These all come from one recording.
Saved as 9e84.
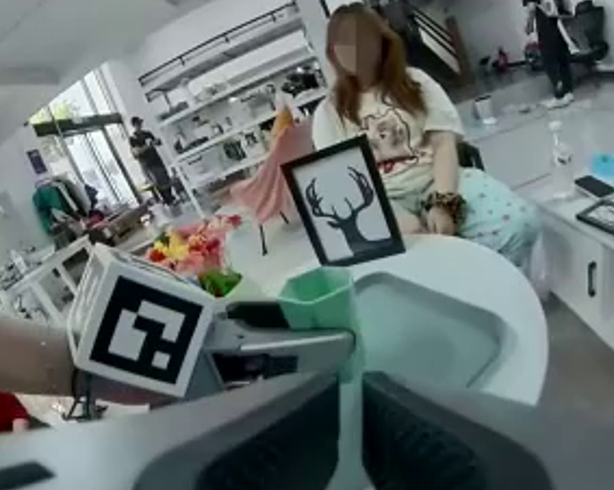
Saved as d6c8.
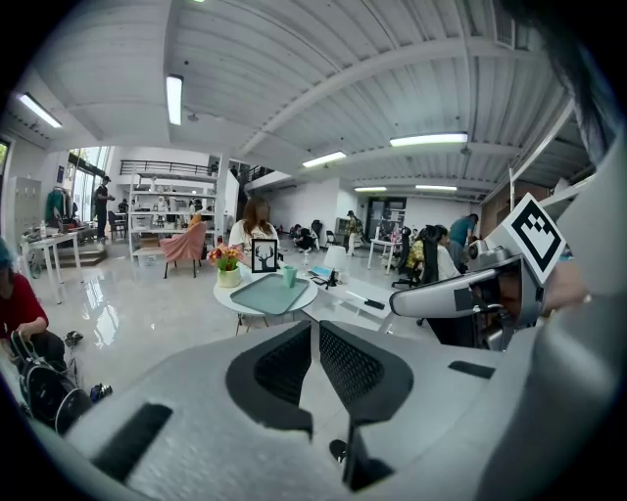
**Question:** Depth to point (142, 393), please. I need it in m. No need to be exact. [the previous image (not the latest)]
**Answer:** Roughly 0.2 m

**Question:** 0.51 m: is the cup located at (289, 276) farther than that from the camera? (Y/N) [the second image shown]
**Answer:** Y

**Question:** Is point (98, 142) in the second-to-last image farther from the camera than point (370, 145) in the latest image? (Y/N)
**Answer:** Y

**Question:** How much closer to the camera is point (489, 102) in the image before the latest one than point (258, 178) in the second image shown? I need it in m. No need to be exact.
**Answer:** 2.3 m

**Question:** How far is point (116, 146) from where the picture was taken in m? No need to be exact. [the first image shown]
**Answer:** Roughly 4.6 m

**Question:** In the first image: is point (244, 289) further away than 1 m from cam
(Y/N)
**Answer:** N

